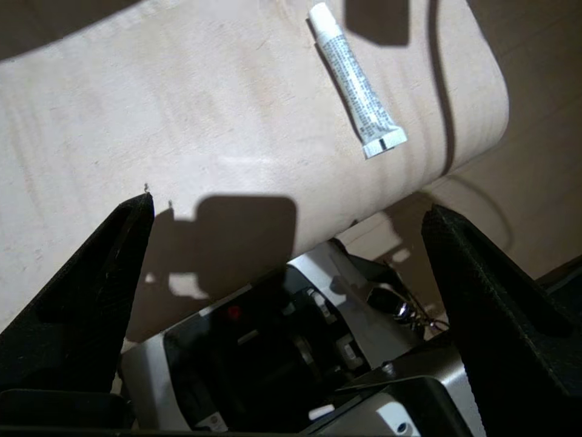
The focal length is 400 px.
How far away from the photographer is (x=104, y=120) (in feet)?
0.550

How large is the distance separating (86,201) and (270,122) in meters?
0.090

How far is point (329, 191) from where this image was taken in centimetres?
19.1

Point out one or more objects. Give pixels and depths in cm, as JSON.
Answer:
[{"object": "small white tube", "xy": [357, 101], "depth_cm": 18.9}]

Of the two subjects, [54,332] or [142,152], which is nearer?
[54,332]

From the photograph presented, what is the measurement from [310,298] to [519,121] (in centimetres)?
62.1

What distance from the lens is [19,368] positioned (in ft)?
0.201

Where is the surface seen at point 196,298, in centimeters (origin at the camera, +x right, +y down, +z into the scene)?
(-4.5, 3.8, 18.4)

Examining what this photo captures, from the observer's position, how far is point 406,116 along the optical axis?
0.196m

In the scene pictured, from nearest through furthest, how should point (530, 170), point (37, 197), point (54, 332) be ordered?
point (54, 332) < point (37, 197) < point (530, 170)

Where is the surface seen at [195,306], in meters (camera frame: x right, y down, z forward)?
(-0.047, 0.043, 0.187)

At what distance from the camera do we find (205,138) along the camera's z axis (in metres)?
0.177

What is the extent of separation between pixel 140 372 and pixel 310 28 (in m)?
0.645

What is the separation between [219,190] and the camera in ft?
0.585

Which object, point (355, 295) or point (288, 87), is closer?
point (288, 87)

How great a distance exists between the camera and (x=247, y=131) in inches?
7.12

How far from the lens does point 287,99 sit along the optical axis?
0.606 feet

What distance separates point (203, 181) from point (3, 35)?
0.105 metres
